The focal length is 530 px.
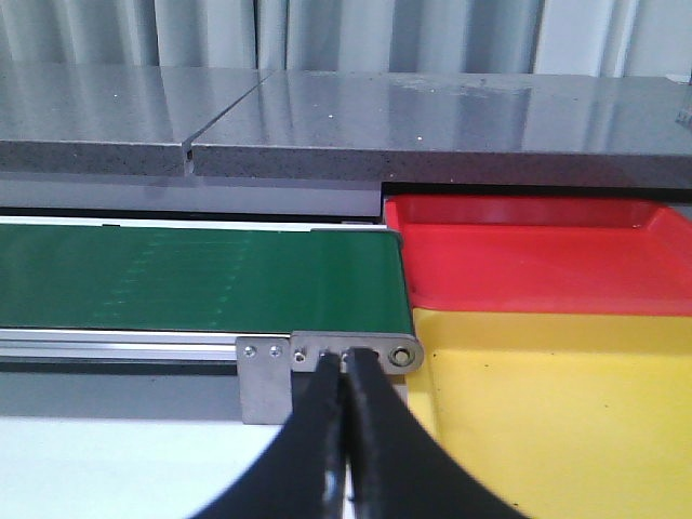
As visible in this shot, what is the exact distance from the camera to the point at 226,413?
36.0 centimetres

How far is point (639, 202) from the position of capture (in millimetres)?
614

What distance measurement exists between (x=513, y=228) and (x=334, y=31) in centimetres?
77.5

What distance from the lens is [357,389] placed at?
94mm

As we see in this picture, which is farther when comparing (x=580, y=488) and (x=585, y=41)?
(x=585, y=41)

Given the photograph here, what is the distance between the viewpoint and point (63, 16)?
1.220 meters

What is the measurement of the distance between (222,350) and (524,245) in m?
0.380

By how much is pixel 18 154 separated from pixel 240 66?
666 mm

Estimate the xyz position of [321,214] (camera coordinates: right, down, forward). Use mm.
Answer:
(-26, -40, 654)

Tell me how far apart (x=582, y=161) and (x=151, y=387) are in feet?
1.599

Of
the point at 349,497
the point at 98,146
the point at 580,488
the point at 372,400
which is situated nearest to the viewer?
the point at 372,400

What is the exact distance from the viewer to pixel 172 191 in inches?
25.32

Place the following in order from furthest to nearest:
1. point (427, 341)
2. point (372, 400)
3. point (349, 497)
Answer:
point (427, 341), point (349, 497), point (372, 400)

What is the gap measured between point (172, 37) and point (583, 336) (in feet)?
3.602

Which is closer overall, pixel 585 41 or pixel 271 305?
pixel 271 305

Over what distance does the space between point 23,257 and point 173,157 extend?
230 mm

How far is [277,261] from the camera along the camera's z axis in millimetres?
410

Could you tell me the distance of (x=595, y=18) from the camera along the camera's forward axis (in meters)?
1.102

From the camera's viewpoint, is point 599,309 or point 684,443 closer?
point 684,443

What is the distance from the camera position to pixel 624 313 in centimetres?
40.9

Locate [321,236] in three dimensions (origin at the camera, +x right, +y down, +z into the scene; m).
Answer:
(-0.018, -0.009, 0.450)

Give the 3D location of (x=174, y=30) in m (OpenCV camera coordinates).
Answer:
(-0.371, -0.478, 1.187)

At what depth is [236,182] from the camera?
632 millimetres
